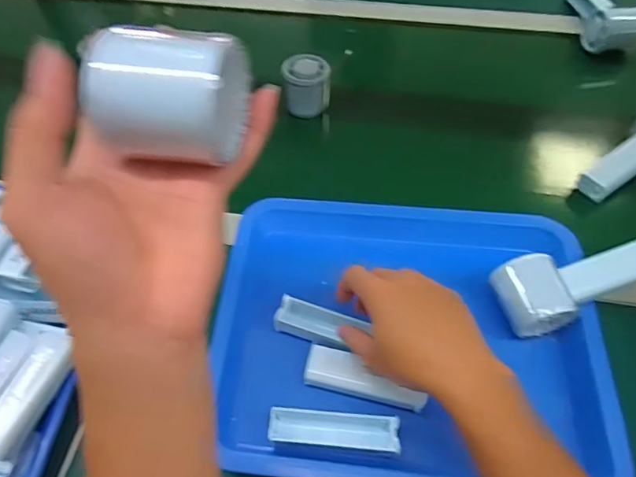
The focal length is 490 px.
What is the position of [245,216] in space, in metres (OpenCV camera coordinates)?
(-0.075, -0.022, 0.492)

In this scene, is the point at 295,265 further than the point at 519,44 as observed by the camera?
No

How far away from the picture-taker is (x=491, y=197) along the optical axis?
2.880 feet

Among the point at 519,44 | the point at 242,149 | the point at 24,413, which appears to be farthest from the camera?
the point at 519,44

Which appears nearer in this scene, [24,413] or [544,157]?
[24,413]

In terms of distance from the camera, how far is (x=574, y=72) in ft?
2.461

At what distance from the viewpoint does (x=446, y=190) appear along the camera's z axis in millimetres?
910

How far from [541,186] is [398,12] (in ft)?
1.247

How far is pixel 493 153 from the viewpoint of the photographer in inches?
33.95

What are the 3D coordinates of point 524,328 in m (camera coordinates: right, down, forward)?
(0.178, 0.078, 0.429)

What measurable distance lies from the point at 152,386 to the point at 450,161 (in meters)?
0.784

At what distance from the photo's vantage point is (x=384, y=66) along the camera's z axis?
885 millimetres

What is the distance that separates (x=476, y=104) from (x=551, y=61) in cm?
12.7

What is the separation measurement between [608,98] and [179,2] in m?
0.692

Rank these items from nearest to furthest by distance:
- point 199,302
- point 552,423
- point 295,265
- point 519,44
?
point 199,302
point 552,423
point 295,265
point 519,44

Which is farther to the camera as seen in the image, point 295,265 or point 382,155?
point 382,155

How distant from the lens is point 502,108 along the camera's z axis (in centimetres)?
83.4

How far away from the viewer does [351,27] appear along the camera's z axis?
2.822 feet

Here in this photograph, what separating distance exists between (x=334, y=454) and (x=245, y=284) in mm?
170

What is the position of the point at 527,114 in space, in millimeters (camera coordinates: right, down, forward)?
(342, -203, 815)

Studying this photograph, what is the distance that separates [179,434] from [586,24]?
0.757m

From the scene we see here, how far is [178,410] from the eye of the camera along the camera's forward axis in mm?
222

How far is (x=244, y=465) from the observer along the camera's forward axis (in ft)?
1.261
